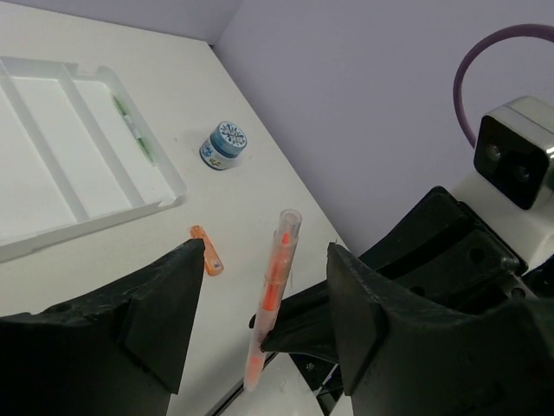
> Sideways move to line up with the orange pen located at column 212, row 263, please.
3.7 in to the left
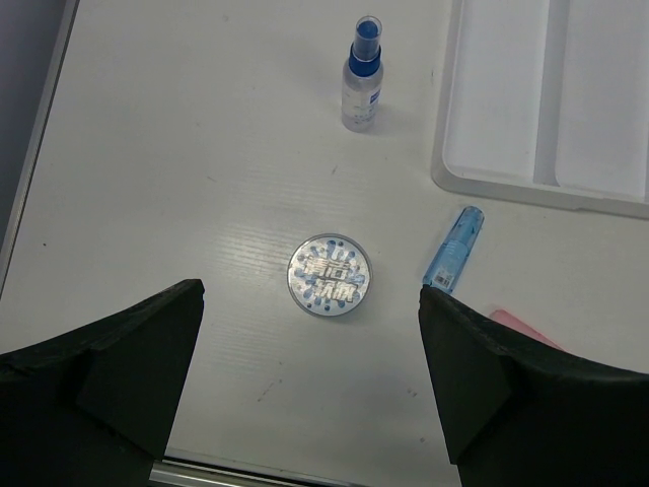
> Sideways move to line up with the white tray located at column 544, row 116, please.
8.3 in to the right
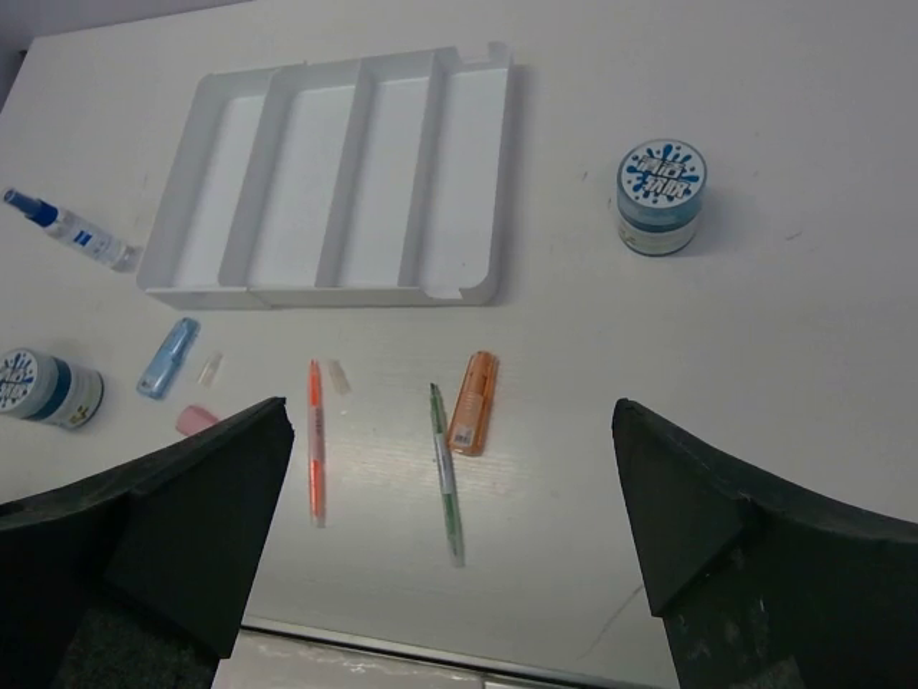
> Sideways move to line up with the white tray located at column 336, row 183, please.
5.0 in to the left
